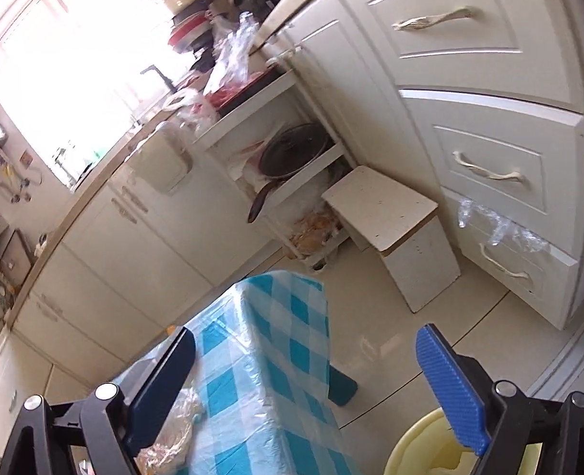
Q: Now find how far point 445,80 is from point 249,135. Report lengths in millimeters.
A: About 811 mm.
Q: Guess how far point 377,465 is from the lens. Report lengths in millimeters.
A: Approximately 487 mm.
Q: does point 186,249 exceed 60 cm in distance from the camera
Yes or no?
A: yes
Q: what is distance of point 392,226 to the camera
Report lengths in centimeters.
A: Around 62.6 cm.
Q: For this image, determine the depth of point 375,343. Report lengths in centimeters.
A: 73.3 cm or so.
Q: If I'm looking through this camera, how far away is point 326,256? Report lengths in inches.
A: Estimated at 41.6 in.
